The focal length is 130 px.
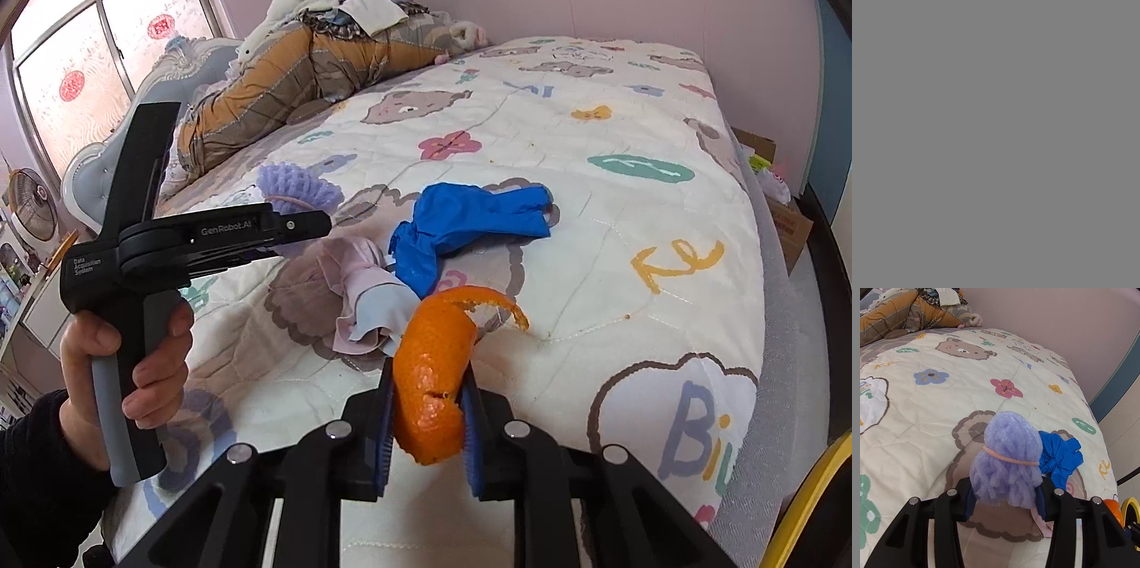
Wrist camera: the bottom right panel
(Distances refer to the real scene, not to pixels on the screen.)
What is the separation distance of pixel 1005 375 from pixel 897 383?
0.920 ft

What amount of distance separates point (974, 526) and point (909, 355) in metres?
0.455

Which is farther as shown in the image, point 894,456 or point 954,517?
point 894,456

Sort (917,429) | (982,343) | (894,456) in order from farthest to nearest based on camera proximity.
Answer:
(982,343), (917,429), (894,456)

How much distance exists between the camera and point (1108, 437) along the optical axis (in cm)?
96.7

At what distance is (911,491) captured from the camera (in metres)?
0.106

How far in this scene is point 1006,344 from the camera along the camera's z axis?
71.5cm

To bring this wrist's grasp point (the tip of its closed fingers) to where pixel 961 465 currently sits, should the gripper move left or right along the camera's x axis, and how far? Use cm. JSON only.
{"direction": "left", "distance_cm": 5.1}

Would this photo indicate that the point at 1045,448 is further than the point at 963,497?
Yes

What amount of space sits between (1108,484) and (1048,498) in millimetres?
248

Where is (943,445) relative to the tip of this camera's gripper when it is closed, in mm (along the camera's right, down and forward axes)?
(-76, -19, 29)

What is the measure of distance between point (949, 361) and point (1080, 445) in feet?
1.240

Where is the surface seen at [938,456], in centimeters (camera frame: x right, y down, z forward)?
(-7.5, 3.4, 14.5)

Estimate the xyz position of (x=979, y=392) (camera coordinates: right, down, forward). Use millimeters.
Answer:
(-41, -70, 253)

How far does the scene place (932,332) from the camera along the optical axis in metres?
0.644

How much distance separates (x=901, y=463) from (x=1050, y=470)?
0.615 ft

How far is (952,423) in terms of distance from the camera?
0.606 feet

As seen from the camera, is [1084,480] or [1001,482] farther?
[1084,480]

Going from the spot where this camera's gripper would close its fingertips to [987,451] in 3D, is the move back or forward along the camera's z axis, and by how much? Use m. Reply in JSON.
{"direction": "back", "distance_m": 0.040}

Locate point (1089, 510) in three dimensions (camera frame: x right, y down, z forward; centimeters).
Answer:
(5.5, 5.0, 5.6)

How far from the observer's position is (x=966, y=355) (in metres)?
0.375

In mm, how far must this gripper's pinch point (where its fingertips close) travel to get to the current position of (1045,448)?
79

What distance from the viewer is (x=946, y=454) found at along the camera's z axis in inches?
5.93

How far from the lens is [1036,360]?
647 millimetres

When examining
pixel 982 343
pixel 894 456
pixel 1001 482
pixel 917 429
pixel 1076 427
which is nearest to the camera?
pixel 1001 482

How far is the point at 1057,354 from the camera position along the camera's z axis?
1.126 m

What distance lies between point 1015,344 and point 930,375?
0.739m
